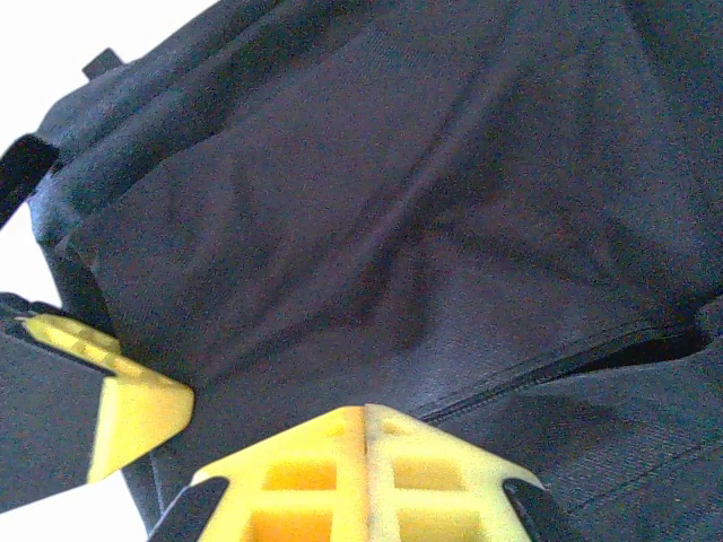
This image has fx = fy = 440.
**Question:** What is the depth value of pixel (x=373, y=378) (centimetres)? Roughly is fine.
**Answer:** 17

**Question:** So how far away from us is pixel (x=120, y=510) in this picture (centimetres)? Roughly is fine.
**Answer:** 24

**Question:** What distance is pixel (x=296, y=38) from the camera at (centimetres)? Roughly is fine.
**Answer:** 19

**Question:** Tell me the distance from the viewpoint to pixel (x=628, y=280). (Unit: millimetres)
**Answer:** 159

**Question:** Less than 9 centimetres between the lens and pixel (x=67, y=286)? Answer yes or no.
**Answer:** no

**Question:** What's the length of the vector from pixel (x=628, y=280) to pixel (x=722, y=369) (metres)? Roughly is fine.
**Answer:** 0.04

